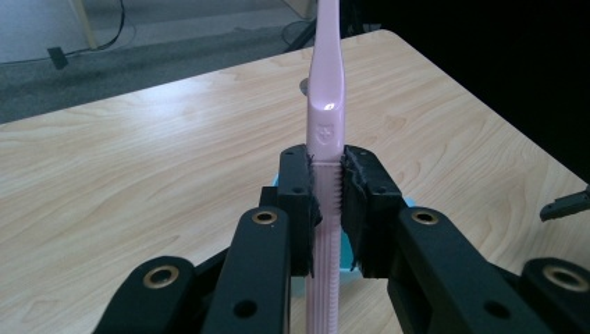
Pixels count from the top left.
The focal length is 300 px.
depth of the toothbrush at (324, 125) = 95 mm
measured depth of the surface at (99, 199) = 265 mm
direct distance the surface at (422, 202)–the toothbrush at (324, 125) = 289 mm
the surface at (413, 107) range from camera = 451 mm
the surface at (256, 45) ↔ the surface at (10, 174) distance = 1423 mm
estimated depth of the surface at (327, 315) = 102 mm
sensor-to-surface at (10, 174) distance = 261 mm
